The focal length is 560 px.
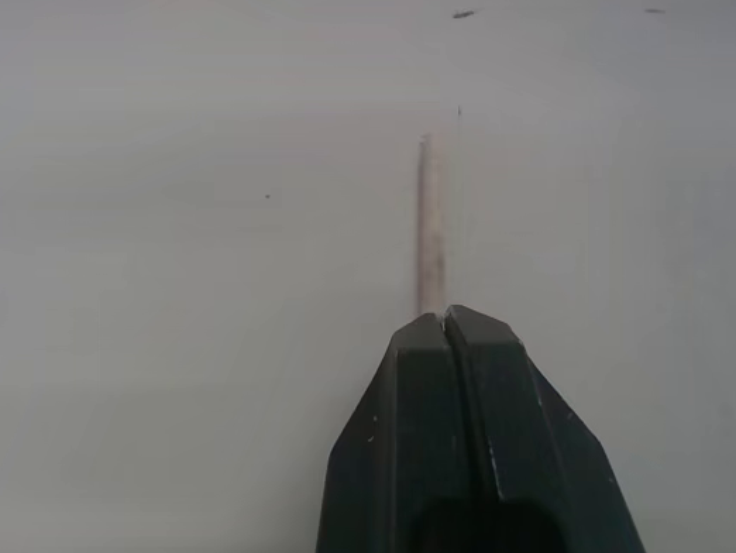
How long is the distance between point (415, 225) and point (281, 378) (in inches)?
1.77

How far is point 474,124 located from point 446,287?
0.167ft

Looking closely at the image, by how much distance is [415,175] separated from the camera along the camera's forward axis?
0.435 feet

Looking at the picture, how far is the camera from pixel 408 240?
122 mm

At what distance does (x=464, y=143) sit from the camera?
0.138 meters

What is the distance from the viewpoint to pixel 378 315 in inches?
4.38

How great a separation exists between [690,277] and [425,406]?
0.257 feet

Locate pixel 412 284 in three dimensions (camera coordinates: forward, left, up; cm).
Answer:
(11.5, -0.9, -0.2)

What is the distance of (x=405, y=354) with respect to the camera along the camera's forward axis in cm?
7.2

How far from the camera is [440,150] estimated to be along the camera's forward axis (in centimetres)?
13.7

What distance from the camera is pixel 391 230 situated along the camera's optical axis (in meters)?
0.124

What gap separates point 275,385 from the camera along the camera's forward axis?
0.337ft

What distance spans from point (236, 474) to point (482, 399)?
4.6 cm

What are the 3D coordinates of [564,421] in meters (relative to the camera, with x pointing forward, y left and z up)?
(0.066, -0.024, -0.017)

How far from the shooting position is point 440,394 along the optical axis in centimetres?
6.6

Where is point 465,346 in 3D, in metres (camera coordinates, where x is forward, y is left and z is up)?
(0.074, -0.013, -0.009)
